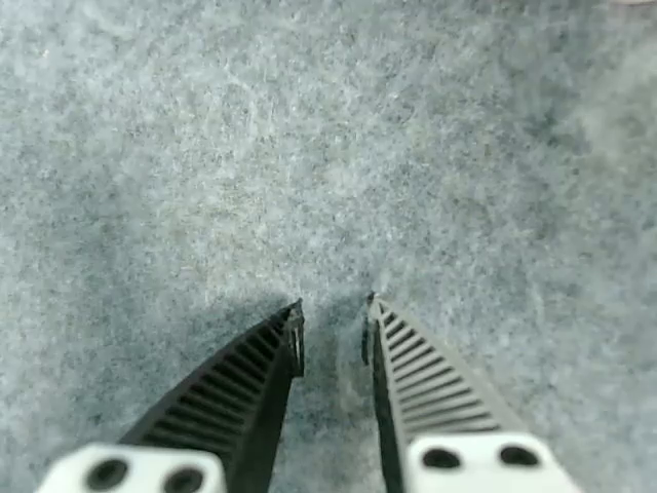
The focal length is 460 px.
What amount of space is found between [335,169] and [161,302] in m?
0.064

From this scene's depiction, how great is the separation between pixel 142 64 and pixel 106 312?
7.6 centimetres

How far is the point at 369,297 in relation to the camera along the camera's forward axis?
4.78 inches

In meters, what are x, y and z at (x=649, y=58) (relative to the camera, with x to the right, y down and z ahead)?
(0.074, -0.043, 0.106)

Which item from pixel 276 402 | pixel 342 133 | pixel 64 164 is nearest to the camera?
pixel 276 402

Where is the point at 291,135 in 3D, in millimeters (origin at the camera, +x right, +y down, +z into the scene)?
(-10, -31, 128)

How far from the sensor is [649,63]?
0.349ft

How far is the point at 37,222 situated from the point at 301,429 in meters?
0.105

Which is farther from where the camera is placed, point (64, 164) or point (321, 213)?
point (64, 164)

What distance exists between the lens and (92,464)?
71 millimetres

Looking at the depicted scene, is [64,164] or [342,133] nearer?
[342,133]

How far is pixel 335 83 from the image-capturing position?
12.5cm

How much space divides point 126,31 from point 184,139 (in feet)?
0.129

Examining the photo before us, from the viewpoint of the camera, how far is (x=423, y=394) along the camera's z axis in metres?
0.084

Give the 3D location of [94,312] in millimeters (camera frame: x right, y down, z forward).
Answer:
(-71, 20, 142)

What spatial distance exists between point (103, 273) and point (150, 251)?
0.018 metres

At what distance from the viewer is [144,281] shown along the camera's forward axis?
138 mm

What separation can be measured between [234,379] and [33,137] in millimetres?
110

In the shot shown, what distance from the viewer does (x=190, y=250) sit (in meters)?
0.134

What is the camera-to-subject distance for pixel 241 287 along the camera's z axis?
130 millimetres

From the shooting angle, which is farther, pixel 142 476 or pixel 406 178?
pixel 406 178

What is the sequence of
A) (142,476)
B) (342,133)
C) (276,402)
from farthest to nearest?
(342,133) > (276,402) > (142,476)

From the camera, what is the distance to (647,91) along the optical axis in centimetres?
10.6
